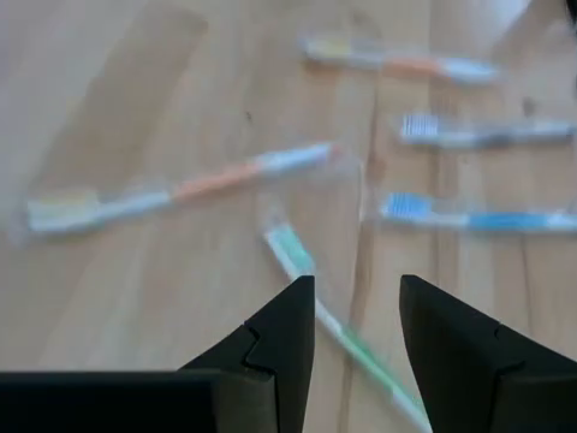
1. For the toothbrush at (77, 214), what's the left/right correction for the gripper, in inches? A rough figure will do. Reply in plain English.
To line the gripper up with the toothbrush at (77, 214), it needs to move 5 in left.
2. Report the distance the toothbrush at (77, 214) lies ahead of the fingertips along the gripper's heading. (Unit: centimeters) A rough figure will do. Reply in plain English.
The fingertips would draw level with the toothbrush at (77, 214) after a forward move of 8 cm.
